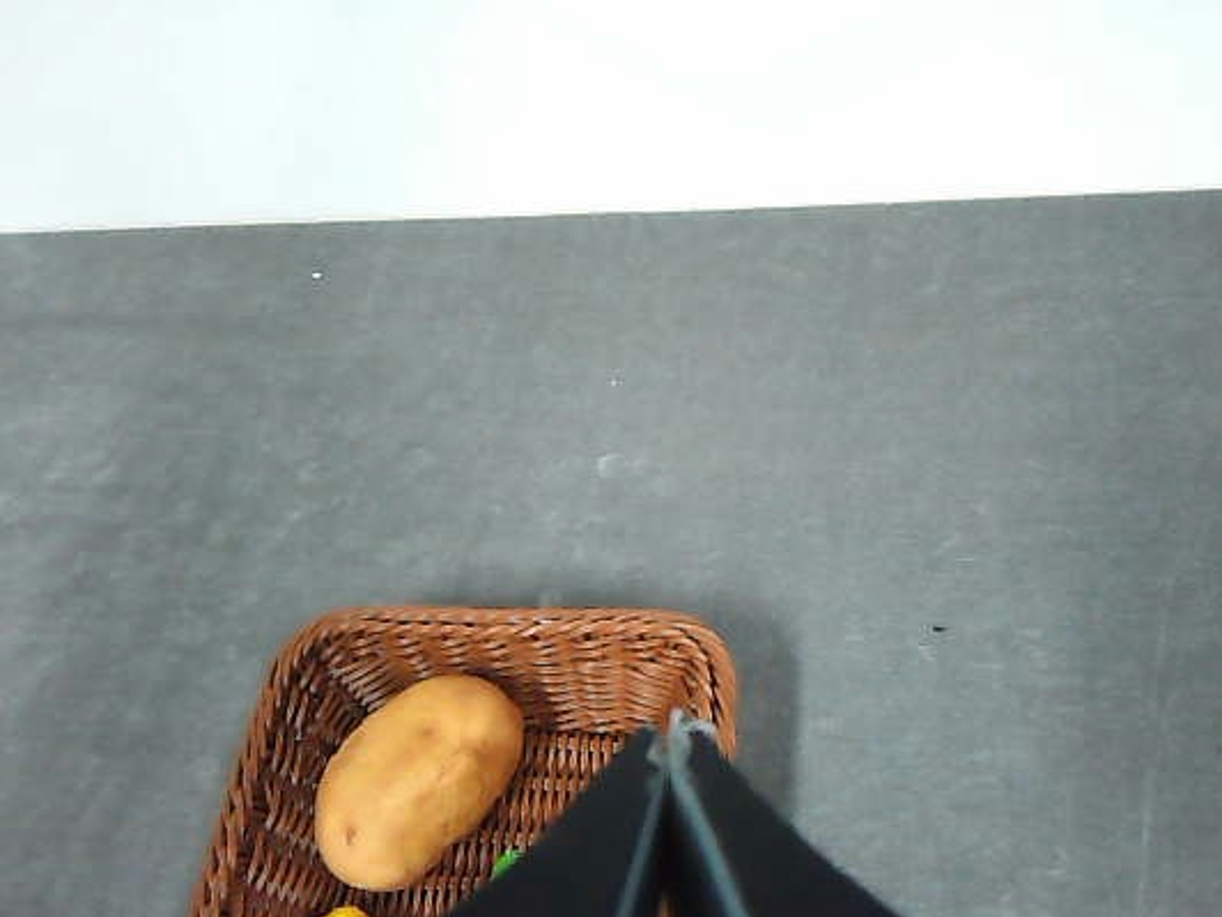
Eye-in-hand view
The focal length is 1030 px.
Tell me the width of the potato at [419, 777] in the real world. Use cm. Roughly 6.1 centimeters.
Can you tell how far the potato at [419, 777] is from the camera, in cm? Looks like 38.8 centimeters.
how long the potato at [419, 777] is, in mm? Looks like 92 millimeters.
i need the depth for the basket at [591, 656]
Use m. It's roughly 0.423 meters from the lens.
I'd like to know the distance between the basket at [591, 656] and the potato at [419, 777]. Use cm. Close to 8.2 centimeters.
